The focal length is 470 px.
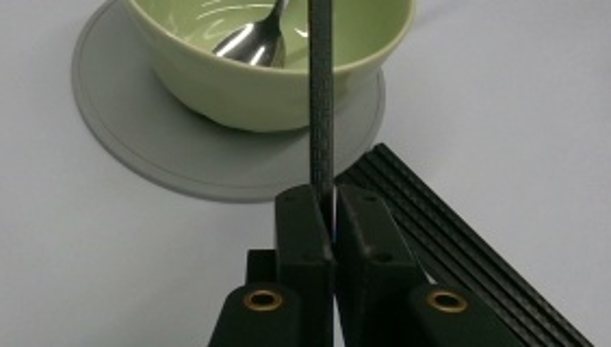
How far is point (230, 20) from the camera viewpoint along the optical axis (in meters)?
0.245

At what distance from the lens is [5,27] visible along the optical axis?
0.766 ft

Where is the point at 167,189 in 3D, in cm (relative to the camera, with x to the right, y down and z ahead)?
(-6.0, 0.7, 20.2)

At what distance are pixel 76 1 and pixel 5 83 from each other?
66mm

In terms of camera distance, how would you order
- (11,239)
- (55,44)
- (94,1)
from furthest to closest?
(94,1), (55,44), (11,239)

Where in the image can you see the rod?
(319, 63)

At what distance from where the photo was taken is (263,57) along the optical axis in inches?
8.18

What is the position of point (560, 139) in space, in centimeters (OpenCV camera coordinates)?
(14.3, -1.9, 27.1)

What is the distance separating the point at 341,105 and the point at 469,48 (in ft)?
0.359

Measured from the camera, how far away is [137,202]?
0.641 feet

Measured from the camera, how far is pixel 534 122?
27.4cm

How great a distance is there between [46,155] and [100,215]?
3.9cm

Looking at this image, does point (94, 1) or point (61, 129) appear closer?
point (61, 129)

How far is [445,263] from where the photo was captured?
207 millimetres

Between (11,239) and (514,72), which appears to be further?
(514,72)

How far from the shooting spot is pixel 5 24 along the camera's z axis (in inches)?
9.24

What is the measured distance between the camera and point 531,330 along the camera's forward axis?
0.198 m

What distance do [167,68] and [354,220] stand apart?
0.118 meters

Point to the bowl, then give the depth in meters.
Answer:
(258, 72), 0.157 meters
